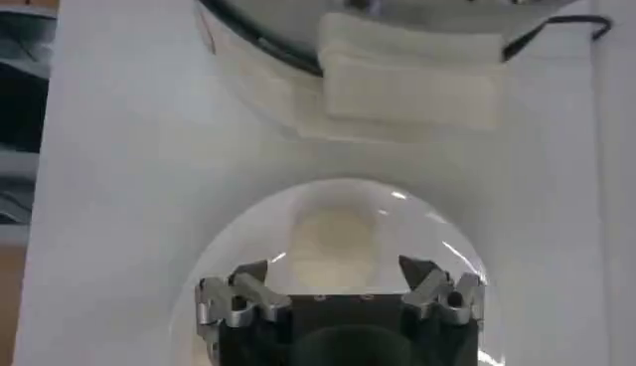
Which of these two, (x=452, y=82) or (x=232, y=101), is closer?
(x=452, y=82)

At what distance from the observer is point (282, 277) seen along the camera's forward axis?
0.30 m

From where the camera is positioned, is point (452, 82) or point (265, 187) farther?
point (265, 187)

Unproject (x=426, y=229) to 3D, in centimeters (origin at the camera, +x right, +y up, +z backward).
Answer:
(10.5, -4.1, -31.9)

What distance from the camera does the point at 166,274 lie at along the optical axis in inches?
11.62

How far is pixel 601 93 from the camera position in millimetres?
388

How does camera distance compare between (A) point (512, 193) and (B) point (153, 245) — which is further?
(A) point (512, 193)

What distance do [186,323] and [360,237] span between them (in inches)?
6.83

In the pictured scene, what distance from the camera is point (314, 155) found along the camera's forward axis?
1.079 ft

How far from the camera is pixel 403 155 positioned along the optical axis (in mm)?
343

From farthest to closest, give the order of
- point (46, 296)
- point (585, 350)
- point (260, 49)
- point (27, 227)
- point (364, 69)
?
point (27, 227), point (585, 350), point (46, 296), point (260, 49), point (364, 69)

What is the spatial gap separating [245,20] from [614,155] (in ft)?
1.47

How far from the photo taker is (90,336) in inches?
11.04

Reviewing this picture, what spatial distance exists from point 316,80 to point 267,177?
147 millimetres

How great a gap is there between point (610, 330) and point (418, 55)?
0.42 metres

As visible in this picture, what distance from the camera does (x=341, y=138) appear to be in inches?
7.99

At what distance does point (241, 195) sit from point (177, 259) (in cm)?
8.3

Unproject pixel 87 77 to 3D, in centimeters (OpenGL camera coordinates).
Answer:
(-22.2, 10.5, -30.6)

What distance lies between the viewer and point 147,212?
0.30 metres

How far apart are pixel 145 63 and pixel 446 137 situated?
31.9 cm

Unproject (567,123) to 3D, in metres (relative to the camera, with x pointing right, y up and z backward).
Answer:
(0.293, 0.075, -0.378)

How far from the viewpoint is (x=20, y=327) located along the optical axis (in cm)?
27.4

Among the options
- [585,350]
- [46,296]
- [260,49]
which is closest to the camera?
[260,49]
